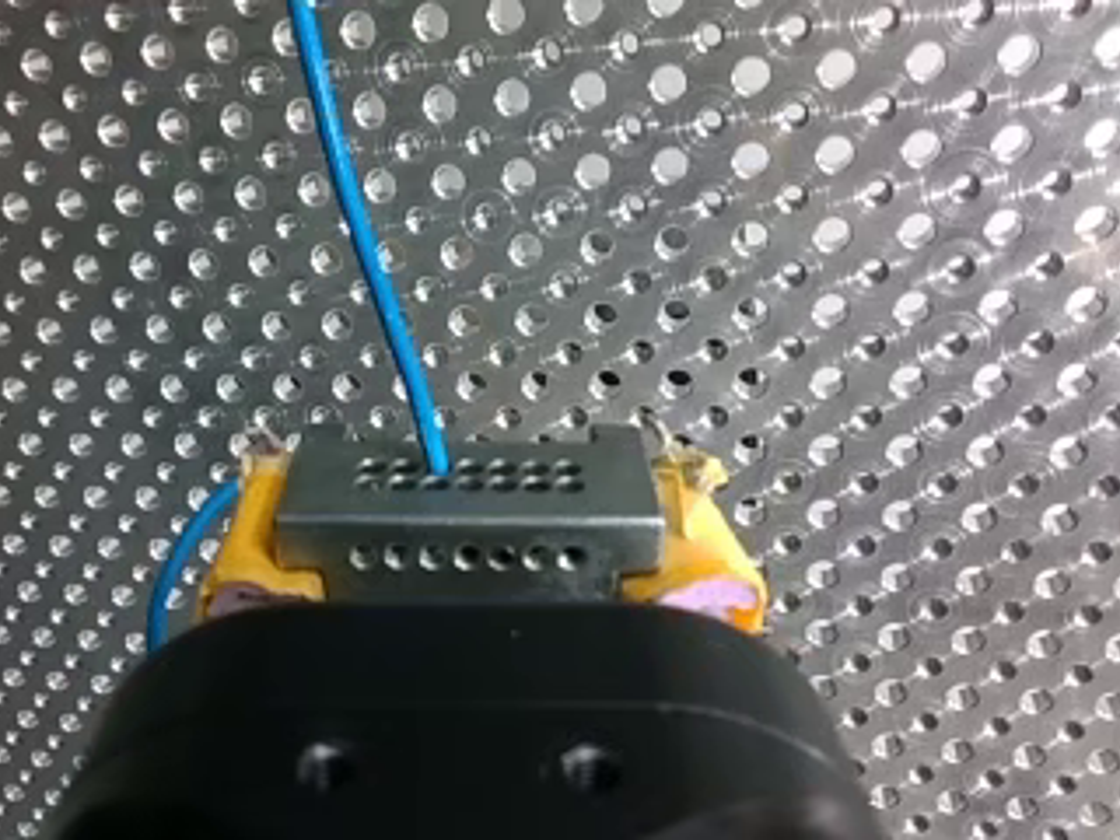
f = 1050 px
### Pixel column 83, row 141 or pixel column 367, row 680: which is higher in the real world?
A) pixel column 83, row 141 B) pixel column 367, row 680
B

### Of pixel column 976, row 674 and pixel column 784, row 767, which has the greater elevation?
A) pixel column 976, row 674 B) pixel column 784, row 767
B

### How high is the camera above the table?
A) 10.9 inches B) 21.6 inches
A

